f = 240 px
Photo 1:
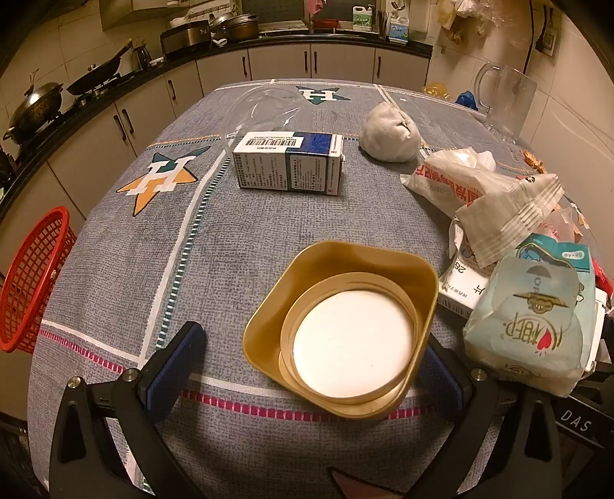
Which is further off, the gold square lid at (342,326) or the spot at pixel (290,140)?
The spot at pixel (290,140).
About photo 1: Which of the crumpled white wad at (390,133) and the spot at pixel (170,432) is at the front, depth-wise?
The spot at pixel (170,432).
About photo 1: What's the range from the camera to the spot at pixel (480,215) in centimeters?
10.0 centimetres.
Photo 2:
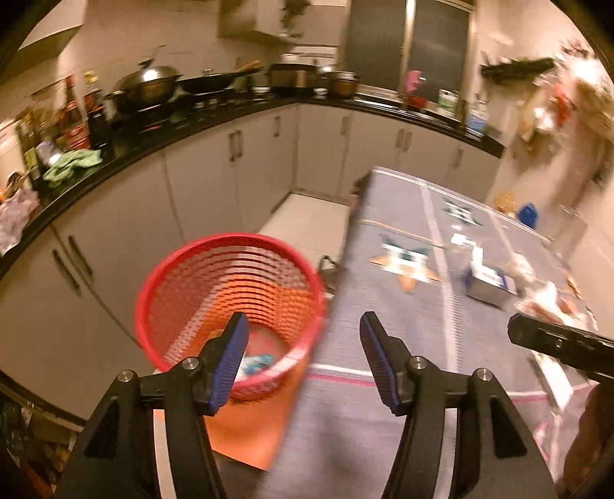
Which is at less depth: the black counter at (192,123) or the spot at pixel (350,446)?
The spot at pixel (350,446).
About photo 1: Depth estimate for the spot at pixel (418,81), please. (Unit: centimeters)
102.4 centimetres.
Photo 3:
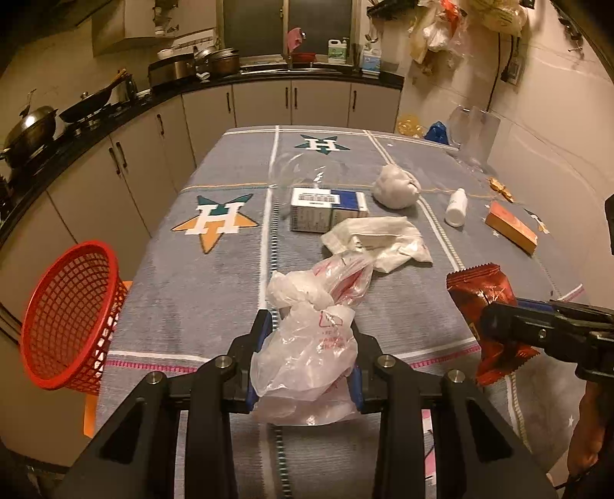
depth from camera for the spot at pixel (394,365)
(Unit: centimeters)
7.3 centimetres.
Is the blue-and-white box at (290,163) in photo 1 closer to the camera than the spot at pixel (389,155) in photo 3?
Yes.
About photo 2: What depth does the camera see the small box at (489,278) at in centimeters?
24.7 centimetres.
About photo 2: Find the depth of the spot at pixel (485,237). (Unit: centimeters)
38.5 centimetres.
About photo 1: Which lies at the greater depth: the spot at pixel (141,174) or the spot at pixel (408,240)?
The spot at pixel (141,174).
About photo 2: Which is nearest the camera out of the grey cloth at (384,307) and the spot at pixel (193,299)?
The grey cloth at (384,307).
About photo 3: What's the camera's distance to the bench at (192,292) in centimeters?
19.2 centimetres.
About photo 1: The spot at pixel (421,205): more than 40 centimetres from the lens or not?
No.
